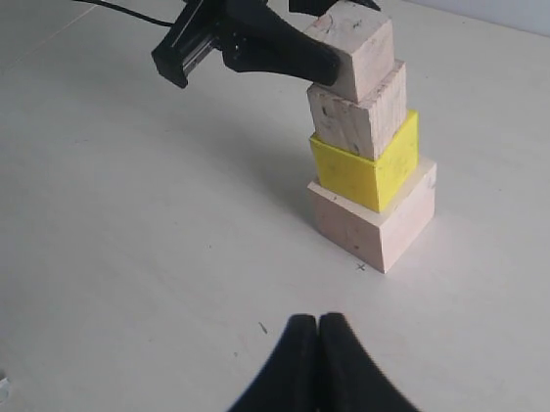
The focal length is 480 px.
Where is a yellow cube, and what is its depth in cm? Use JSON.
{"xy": [370, 183], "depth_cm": 36.7}
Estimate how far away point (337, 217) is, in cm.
43.0
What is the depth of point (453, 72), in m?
0.60
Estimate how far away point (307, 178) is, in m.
0.54
